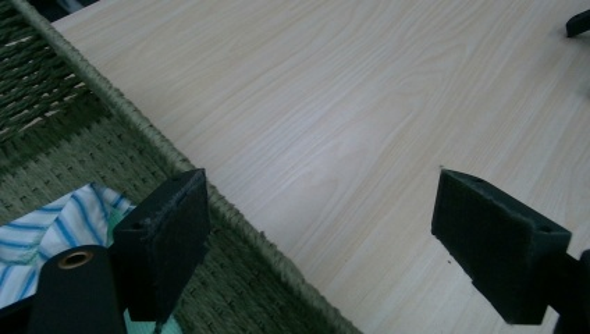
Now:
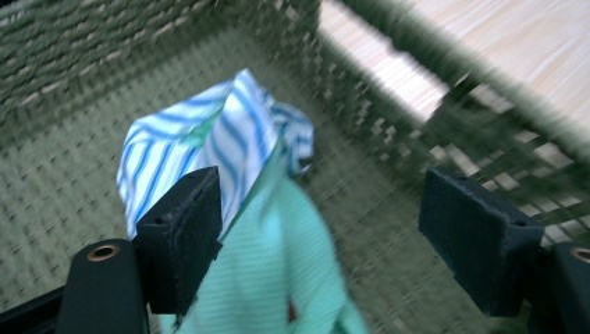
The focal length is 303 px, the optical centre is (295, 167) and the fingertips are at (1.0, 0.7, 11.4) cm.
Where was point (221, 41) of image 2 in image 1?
[94, 132]
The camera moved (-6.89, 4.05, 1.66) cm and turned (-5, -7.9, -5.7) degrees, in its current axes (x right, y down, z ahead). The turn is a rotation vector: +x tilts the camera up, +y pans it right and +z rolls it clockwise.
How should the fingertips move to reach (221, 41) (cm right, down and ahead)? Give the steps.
In image 1: (94, 132)
Lens distortion: small
Corrected for the turn = (94, 132) rotated by (5, 7.9, 5.7) degrees = (152, 92)
Parallax in x = 152 - 221 = -69 px
Pixels from centre = 152 - 295 = -143 px
Depth = (focal length * move right - pixels from centre * move ahead) / parallax = (303 * (-6.89) - (-143) * 1.66) / (-69) = (-2087.67 - (-237.38)) / (-69) = -1850.29 / (-69) = 26.8 cm
Right of the camera = (x - centre x) * depth / focal length = (221 - 295) * 26.8 / 303 = -6.5 cm
Down from the camera = (y - centre y) * depth / focal length = (41 - 167) * 26.8 / 303 = -11.1 cm
Offset = (right, down, depth) - fingertips = (-6.5, -11.1, 26.8) - (1.0, 0.7, 11.4) = (-7.5, -11.8, 15.4) cm
If I closed now, would that point be between the fingertips? no
